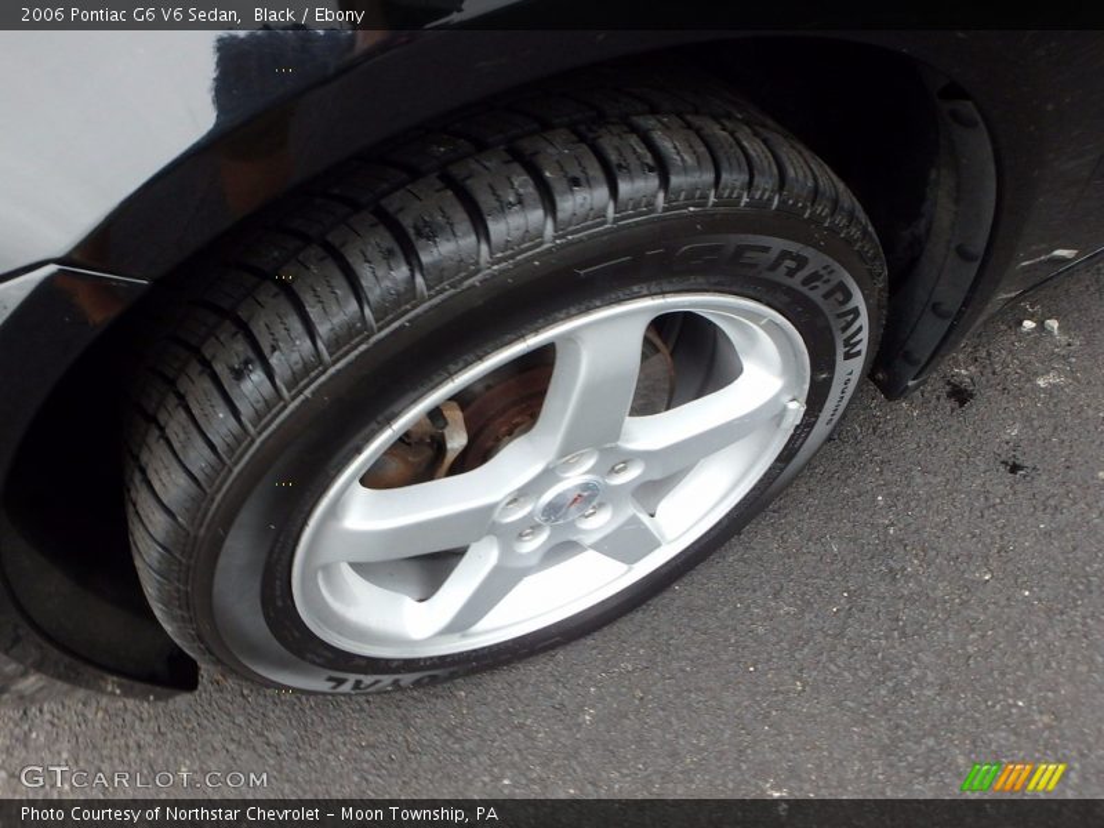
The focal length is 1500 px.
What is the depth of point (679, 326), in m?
1.40
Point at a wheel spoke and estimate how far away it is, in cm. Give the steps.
Location: (421, 512)
Edges: (319, 551), (537, 462)
Size in the image = √((537 − 319)² + (551 − 462)²) = 235 px
Physical size ≈ 18.8 cm
Depth = focal length × physical size / size in the image = 1500 × 18.8 / 235 = 120.0 cm
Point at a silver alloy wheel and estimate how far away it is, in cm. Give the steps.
Location: (552, 489)
Edges: (308, 625), (805, 348)
Size in the image = √((805 − 308)² + (625 − 348)²) = 569 px
Physical size ≈ 48.7 cm
Depth = focal length × physical size / size in the image = 1500 × 48.7 / 569 = 128.4 cm
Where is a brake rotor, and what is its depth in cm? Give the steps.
Location: (501, 417)
Edges: (360, 478), (669, 353)
Size in the image = √((669 − 360)² + (478 − 353)²) = 333 px
Physical size ≈ 28.1 cm
Depth = focal length × physical size / size in the image = 1500 × 28.1 / 333 = 126.6 cm
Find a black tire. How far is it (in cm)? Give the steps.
Location: (447, 305)
Edges: (133, 515), (801, 145)
Size in the image = √((801 − 133)² + (515 − 145)²) = 764 px
Physical size ≈ 55.1 cm
Depth = focal length × physical size / size in the image = 1500 × 55.1 / 764 = 108.2 cm
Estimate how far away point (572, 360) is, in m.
1.16
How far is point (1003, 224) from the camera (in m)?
1.25
